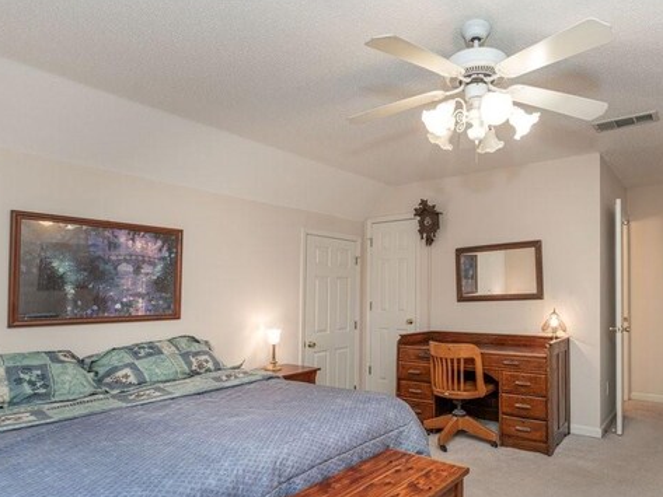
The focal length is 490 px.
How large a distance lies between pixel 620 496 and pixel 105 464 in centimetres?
285

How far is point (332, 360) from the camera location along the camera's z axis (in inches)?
200

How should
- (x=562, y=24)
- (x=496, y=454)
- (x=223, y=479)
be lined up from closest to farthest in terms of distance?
(x=223, y=479)
(x=562, y=24)
(x=496, y=454)

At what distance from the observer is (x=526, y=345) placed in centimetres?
424

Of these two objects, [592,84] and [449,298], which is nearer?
[592,84]

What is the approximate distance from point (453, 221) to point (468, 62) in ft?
10.1

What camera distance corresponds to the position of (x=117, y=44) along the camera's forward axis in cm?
240

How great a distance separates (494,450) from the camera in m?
3.68

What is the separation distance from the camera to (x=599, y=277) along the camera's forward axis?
4.03 m

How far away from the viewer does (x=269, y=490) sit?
181 cm

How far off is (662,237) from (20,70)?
19.2 feet

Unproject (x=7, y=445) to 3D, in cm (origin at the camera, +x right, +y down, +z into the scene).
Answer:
(-122, 75, 193)

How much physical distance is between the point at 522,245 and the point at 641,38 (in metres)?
2.49

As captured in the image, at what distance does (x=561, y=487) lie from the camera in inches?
117

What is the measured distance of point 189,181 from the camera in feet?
12.7

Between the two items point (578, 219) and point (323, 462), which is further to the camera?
point (578, 219)

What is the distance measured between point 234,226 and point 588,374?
327 centimetres

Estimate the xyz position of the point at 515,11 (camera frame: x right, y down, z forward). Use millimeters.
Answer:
(742, -955, 1966)

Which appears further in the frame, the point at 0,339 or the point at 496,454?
the point at 496,454

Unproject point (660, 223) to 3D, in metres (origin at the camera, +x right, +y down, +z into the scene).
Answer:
(3.62, -0.28, 5.19)

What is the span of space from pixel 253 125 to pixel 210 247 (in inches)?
42.6

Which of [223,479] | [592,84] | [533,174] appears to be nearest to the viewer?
[223,479]

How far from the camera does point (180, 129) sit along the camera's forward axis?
3467 millimetres
